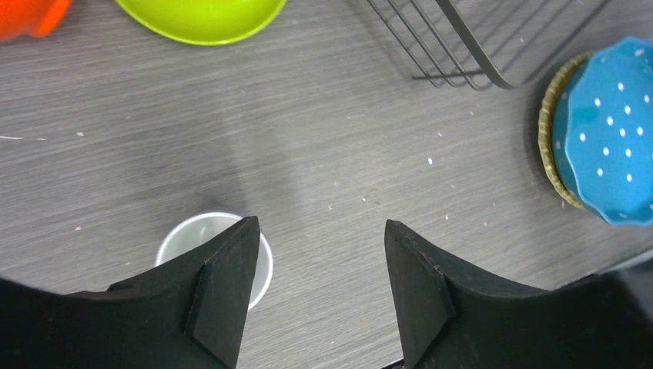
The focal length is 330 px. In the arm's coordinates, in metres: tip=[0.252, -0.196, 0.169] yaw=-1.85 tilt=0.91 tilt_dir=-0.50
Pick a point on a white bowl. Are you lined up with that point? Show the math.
White bowl: at (207, 224)
Going straight down, the gripper lands at: (274, 206)
Error right in the picture ≈ -0.052 m
Error up in the picture ≈ -0.007 m
Picture right, in the arm's axes = (cos(yaw), sin(yaw)) = (cos(-1.85), sin(-1.85)) = (-0.276, -0.961)
Picture up, in the arm's axes = (-sin(yaw), cos(yaw)) = (0.961, -0.276)
Move = error right × picture right + error up × picture up = -0.052 × (-0.276, -0.961) + (-0.007) × (0.961, -0.276) = (0.008, 0.052) m
Goal = tip + move = (0.252, -0.196) + (0.008, 0.052) = (0.260, -0.144) m
Distance to move = √(0.008² + 0.052²) = 0.053 m
Lined up (within 0.02 m)? 0.053 ≥ 0.02, so no
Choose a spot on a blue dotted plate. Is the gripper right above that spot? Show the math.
Blue dotted plate: at (604, 111)
Going straight down, the gripper lands at: (274, 206)
Error right in the picture ≈ 0.346 m
Error up in the picture ≈ 0.100 m
Picture right, in the arm's axes = (cos(yaw), sin(yaw)) = (cos(-1.85), sin(-1.85)) = (-0.276, -0.961)
Picture up, in the arm's axes = (-sin(yaw), cos(yaw)) = (0.961, -0.276)
Move = error right × picture right + error up × picture up = 0.346 × (-0.276, -0.961) + 0.100 × (0.961, -0.276) = (0.001, -0.360) m
Goal = tip + move = (0.252, -0.196) + (0.001, -0.360) = (0.253, -0.556) m
Distance to move = √(0.001² + (-0.360)²) = 0.360 m
Lined up (within 0.02 m)? 0.360 ≥ 0.02, so no
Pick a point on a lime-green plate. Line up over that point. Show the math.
Lime-green plate: at (198, 22)
Going straight down, the gripper lands at: (274, 206)
Error right in the picture ≈ -0.064 m
Error up in the picture ≈ 0.150 m
Picture right, in the arm's axes = (cos(yaw), sin(yaw)) = (cos(-1.85), sin(-1.85)) = (-0.276, -0.961)
Picture up, in the arm's axes = (-sin(yaw), cos(yaw)) = (0.961, -0.276)
Move = error right × picture right + error up × picture up = -0.064 × (-0.276, -0.961) + 0.150 × (0.961, -0.276) = (0.162, 0.020) m
Goal = tip + move = (0.252, -0.196) + (0.162, 0.020) = (0.414, -0.176) m
Distance to move = √(0.162² + 0.020²) = 0.163 m
Lined up already (within 0.02 m)? 0.163 ≥ 0.02, so no
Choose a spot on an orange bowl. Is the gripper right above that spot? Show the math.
Orange bowl: at (30, 17)
Going straight down, the gripper lands at: (274, 206)
Error right in the picture ≈ -0.156 m
Error up in the picture ≈ 0.121 m
Picture right, in the arm's axes = (cos(yaw), sin(yaw)) = (cos(-1.85), sin(-1.85)) = (-0.276, -0.961)
Picture up, in the arm's axes = (-sin(yaw), cos(yaw)) = (0.961, -0.276)
Move = error right × picture right + error up × picture up = -0.156 × (-0.276, -0.961) + 0.121 × (0.961, -0.276) = (0.159, 0.117) m
Goal = tip + move = (0.252, -0.196) + (0.159, 0.117) = (0.411, -0.079) m
Distance to move = √(0.159² + 0.117²) = 0.197 m
Lined up (within 0.02 m)? 0.197 ≥ 0.02, so no
